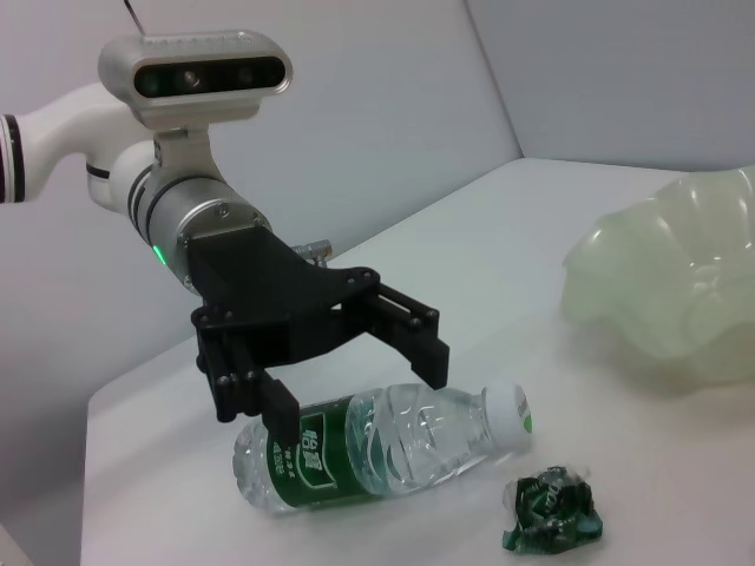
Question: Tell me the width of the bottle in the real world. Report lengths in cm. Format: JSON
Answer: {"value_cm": 5.9}

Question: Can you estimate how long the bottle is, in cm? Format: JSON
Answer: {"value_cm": 17.9}

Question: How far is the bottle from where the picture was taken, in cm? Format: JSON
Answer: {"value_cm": 39.4}

